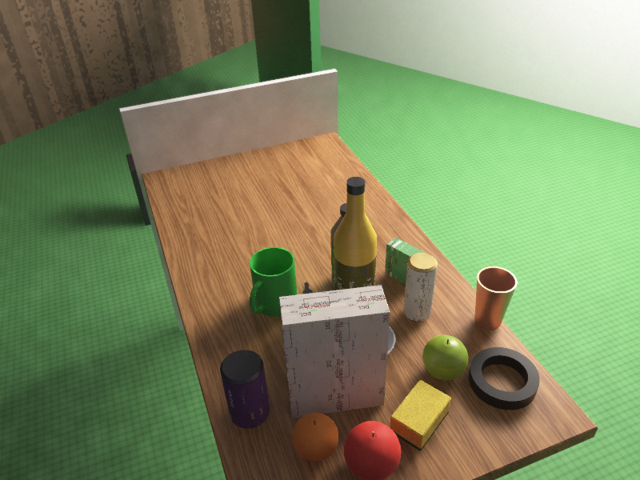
Input: For this image, determine the depth of the spot at pixel (364, 381). Roughly is fine.
Output: around 89 centimeters
Input: How far does the camera sit from the sponge located at (420, 414)? Roughly is fine.
Output: around 88 centimeters
Input: How far back from the box located at (335, 349) is the cup located at (491, 300) along the optical axis? Roughly is fine.
Output: around 17 centimeters
Input: Which sits closer to the camera, the spot at pixel (238, 384) or the can located at (419, 286), in this frame?
Output: the spot at pixel (238, 384)
